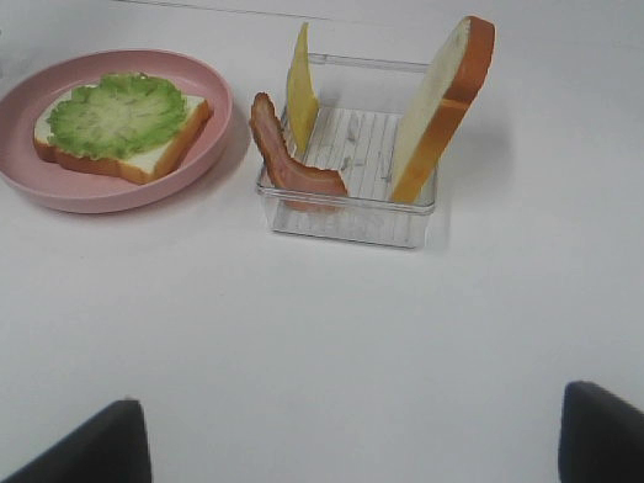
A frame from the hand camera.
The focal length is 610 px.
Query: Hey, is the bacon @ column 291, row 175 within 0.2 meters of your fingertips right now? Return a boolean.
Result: false
